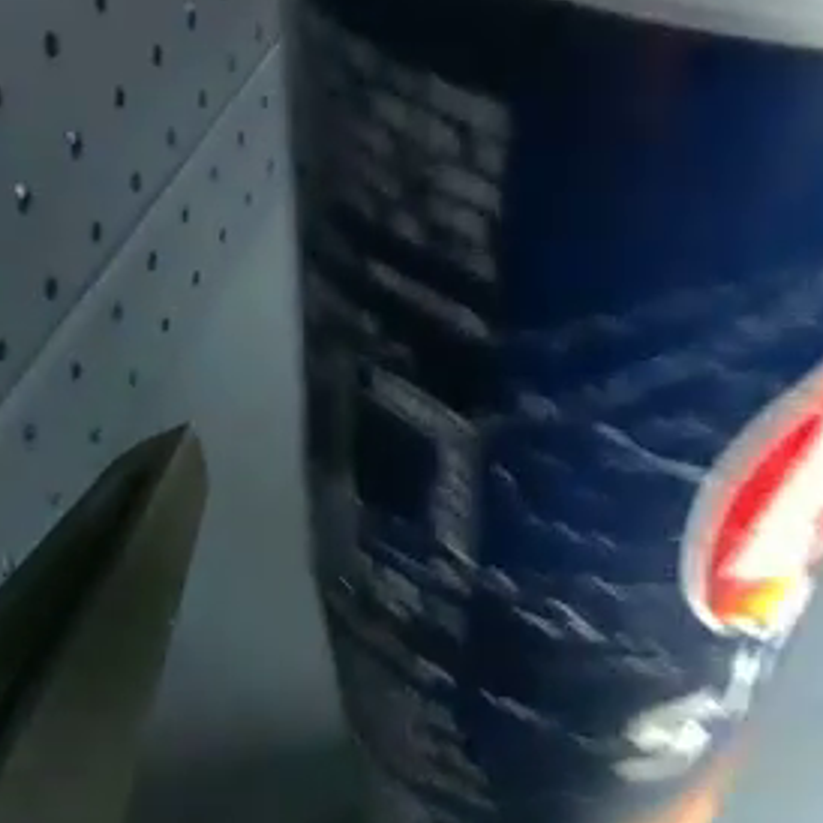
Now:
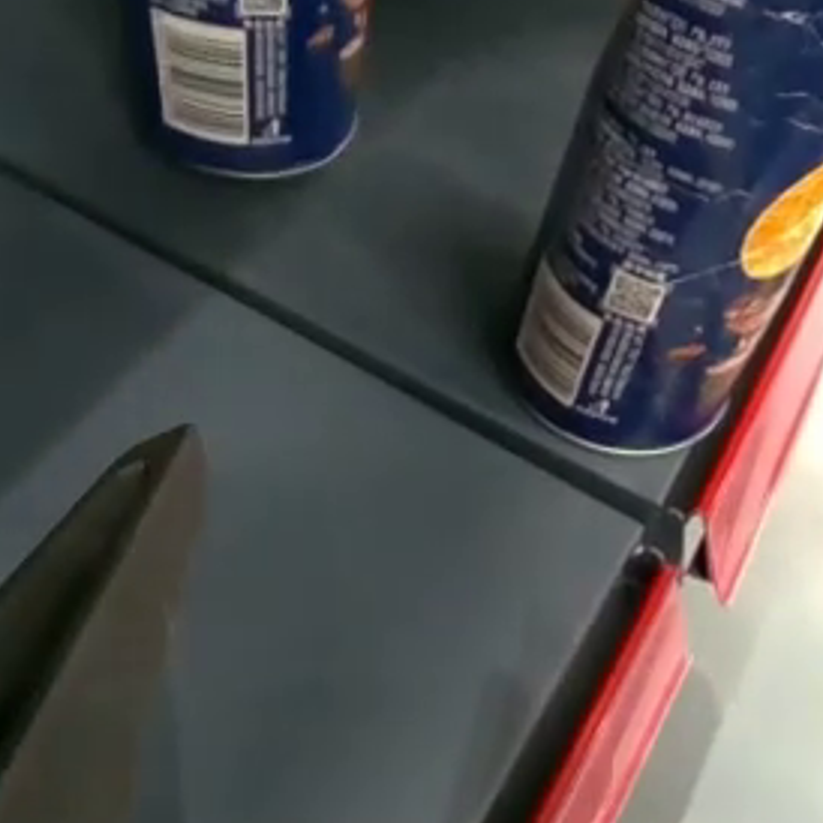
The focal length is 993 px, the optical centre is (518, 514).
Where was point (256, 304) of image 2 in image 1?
out of view
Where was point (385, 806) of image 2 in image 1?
out of view
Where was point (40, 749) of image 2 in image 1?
on the gripper
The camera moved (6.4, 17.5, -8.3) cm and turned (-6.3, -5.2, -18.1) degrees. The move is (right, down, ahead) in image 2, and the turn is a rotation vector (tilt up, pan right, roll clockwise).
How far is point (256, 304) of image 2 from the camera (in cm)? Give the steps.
Match in image 1: out of view, so can't triangulate
Depth ~ 27.2 cm
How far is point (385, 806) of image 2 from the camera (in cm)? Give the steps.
Match in image 1: out of view, so can't triangulate
Depth ~ 20.6 cm
